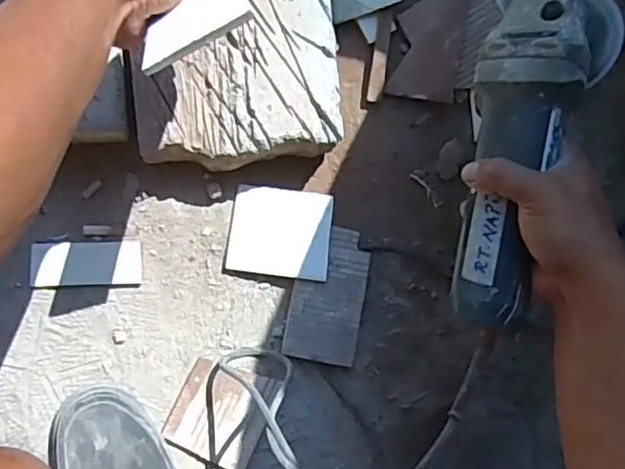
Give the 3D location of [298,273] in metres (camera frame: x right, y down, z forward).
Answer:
(-0.015, 0.040, 0.617)

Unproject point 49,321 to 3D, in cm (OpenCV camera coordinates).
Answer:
(-26.5, 8.7, 58.6)

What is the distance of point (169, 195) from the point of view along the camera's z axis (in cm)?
62.0

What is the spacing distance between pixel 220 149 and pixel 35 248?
0.216 metres

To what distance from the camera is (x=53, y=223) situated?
0.593 meters

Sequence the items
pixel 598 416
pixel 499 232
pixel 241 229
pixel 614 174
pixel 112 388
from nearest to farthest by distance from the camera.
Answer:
pixel 598 416, pixel 499 232, pixel 112 388, pixel 241 229, pixel 614 174

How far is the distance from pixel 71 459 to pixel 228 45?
41.3 cm

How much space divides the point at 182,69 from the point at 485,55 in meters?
0.278

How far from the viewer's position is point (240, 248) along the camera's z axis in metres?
0.620

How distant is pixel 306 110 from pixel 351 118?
0.101m

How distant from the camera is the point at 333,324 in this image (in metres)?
0.619

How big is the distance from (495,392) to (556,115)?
35.3 centimetres

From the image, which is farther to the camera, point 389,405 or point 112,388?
point 389,405

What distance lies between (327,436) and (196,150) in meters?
0.324

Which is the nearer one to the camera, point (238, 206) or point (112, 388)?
point (112, 388)

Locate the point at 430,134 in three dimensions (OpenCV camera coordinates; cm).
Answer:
(13.2, -11.2, 67.9)

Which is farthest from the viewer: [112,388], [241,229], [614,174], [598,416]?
[614,174]

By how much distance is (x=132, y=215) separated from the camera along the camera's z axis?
0.612 m

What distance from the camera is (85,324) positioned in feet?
1.935

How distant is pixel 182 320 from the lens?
60.7 cm

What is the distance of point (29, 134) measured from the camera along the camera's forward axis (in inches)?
11.25

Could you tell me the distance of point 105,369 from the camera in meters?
0.587

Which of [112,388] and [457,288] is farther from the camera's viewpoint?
[112,388]
